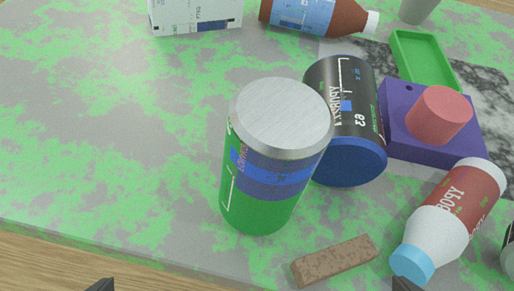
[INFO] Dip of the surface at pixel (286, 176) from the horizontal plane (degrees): 90
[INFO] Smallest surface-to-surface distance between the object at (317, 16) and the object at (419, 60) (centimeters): 3.4
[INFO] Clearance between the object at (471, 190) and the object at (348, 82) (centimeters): 4.2
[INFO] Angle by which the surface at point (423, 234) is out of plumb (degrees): 55
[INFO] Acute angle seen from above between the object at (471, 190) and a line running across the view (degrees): 43
